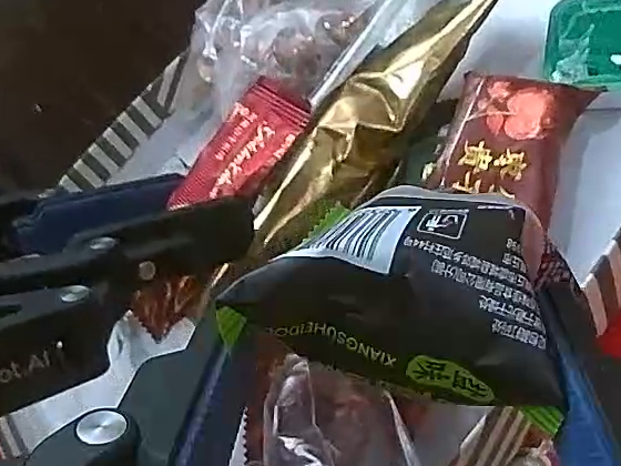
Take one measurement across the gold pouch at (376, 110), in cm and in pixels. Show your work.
Physical span: about 3.4 cm
Endpoints: (337, 84), (417, 138)
Span in the image = sqrt((417 - 337)^2 + (138 - 84)^2) = 97 px
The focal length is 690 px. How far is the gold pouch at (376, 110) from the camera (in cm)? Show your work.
Distance from the camera = focal length * physical span / span in the image = 690 * 3.4 / 97 = 24.2 cm
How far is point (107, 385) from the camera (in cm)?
24.6
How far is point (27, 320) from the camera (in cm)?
11.3
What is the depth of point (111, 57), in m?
0.472
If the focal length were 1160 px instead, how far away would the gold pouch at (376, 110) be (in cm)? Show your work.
Distance from the camera = focal length * physical span / span in the image = 1160 * 3.4 / 97 = 40.7 cm
